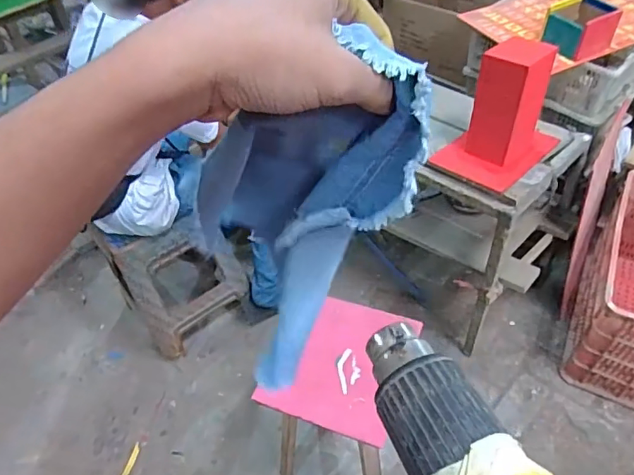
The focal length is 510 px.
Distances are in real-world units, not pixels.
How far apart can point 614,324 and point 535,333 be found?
0.36m

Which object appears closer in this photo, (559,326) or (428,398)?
(428,398)

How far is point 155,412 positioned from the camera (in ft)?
5.20

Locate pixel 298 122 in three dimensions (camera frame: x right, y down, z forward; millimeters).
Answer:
(-10, -59, 260)

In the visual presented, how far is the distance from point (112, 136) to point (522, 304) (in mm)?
1769

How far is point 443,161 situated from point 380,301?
2.141 feet

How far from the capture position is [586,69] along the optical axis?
1.50 metres

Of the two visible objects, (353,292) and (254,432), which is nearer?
(254,432)

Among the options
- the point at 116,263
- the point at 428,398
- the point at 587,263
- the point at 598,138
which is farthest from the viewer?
the point at 587,263

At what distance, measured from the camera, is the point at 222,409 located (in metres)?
1.53

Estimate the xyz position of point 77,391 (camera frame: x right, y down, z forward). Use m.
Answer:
(-0.784, 0.503, 1.658)

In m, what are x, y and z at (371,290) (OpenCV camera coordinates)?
(0.202, 0.196, 1.881)

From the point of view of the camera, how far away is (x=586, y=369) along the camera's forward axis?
1501mm

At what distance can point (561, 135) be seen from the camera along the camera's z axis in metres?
1.39

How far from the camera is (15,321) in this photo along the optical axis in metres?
1.99

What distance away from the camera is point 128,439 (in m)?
1.52

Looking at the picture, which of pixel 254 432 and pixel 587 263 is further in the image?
pixel 587 263

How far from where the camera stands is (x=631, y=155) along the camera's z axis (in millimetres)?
1785

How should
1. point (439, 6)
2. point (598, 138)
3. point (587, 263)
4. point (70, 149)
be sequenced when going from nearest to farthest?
point (70, 149) → point (598, 138) → point (587, 263) → point (439, 6)

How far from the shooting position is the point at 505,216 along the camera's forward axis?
1.21 meters

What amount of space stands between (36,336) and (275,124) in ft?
6.46

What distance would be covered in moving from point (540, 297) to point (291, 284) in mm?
1617

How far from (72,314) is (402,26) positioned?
1.85 m
